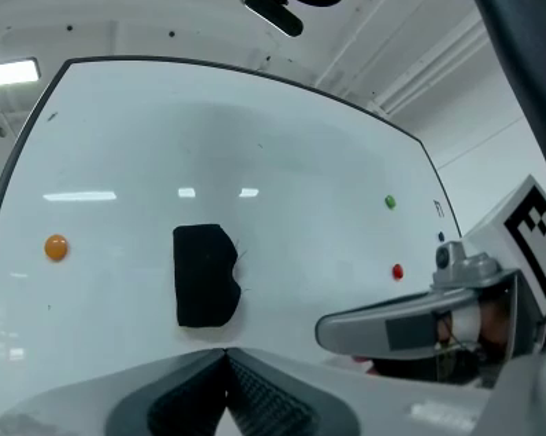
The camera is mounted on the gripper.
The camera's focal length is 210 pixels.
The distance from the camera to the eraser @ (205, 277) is 219 mm.
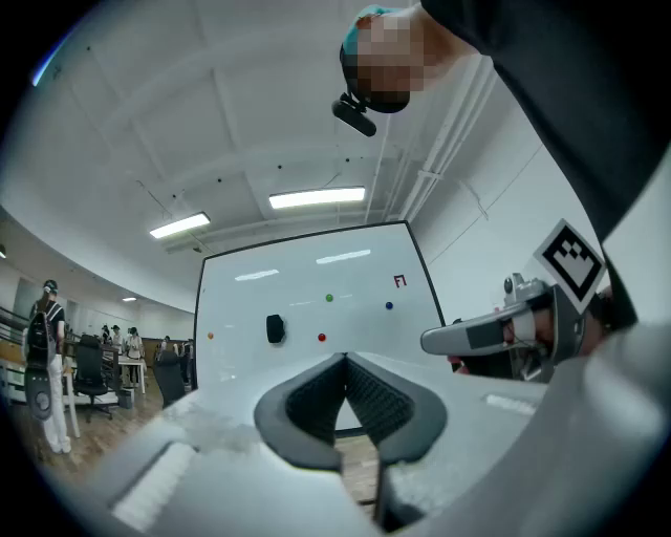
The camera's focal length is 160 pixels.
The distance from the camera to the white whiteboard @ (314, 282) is 695 mm.
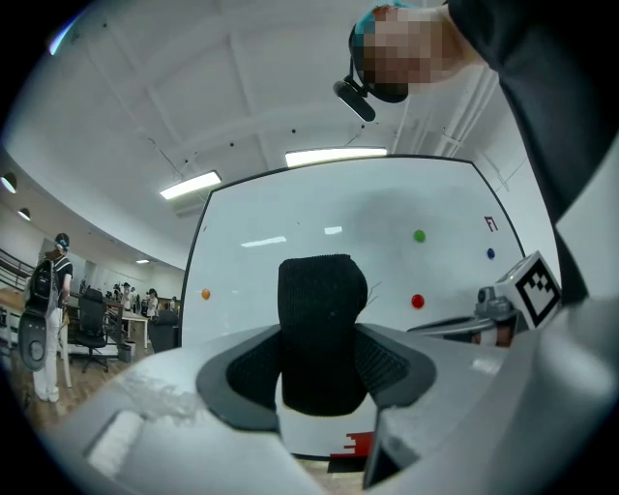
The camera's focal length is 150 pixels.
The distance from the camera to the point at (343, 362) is 78 mm.
